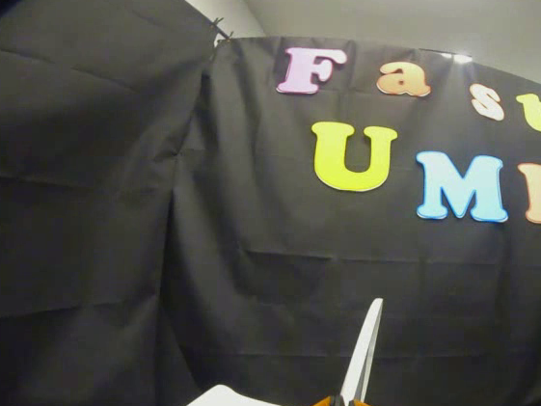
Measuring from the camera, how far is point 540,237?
93.5 cm

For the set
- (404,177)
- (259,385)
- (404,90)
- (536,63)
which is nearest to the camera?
(259,385)

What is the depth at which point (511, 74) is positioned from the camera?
128.1 cm

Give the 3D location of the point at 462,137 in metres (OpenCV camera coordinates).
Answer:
(0.783, -0.368, 1.160)

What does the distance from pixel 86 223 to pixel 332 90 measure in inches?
44.33

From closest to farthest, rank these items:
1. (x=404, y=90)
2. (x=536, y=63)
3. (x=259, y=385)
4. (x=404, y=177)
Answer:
(x=259, y=385) < (x=404, y=177) < (x=404, y=90) < (x=536, y=63)

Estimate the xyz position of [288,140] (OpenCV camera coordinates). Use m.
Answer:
(0.061, -0.286, 1.237)

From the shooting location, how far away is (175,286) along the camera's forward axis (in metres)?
1.02

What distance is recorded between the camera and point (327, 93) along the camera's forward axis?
1.33m

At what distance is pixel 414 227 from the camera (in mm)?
1057

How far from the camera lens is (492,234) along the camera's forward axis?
98.4 cm

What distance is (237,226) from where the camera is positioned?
3.642ft

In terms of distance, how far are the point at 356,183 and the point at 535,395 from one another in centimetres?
129.7

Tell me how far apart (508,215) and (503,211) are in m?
0.03

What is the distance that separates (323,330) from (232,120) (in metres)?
0.99

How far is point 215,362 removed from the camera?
952mm

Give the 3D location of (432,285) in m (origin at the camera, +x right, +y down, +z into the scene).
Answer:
(0.560, 0.319, 0.958)

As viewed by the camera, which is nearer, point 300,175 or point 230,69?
point 300,175

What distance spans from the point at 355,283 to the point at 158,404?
0.82 meters

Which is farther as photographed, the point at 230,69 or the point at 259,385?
the point at 230,69

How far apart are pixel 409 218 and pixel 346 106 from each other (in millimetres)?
619

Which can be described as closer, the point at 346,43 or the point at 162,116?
the point at 162,116

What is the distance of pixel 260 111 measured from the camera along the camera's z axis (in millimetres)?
1286
